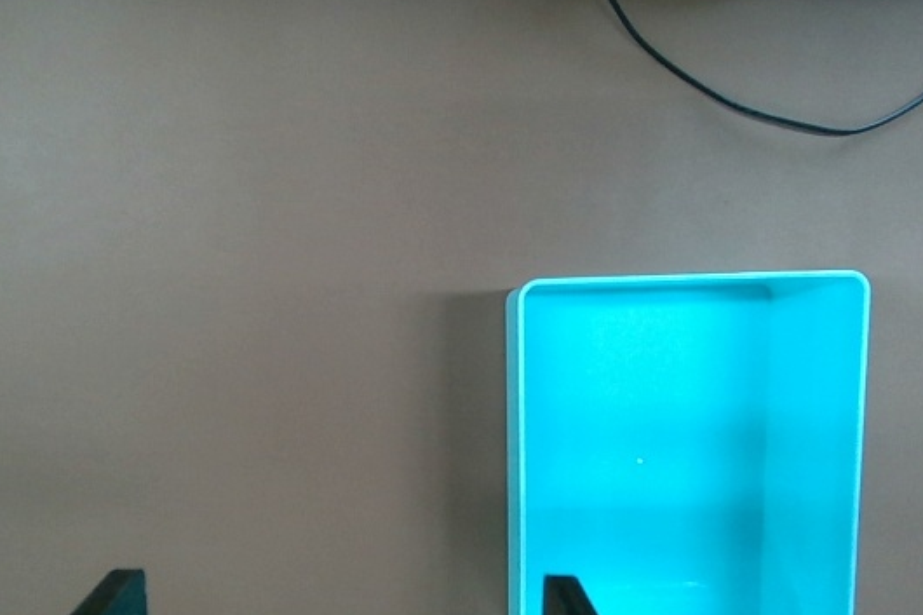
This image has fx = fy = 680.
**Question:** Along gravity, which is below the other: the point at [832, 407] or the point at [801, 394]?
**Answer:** The point at [801, 394]

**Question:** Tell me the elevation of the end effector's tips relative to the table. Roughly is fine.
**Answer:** Around 0.39 metres

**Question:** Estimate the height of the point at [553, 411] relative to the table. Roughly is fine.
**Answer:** Around 0.00 metres

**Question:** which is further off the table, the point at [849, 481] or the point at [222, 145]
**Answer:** The point at [849, 481]

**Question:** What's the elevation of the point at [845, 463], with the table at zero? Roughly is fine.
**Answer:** Around 0.09 metres

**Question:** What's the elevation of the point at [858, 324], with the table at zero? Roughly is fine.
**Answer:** Around 0.09 metres

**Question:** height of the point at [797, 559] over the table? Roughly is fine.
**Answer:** Around 0.05 metres

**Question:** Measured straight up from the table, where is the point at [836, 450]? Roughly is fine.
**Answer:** Around 0.08 metres

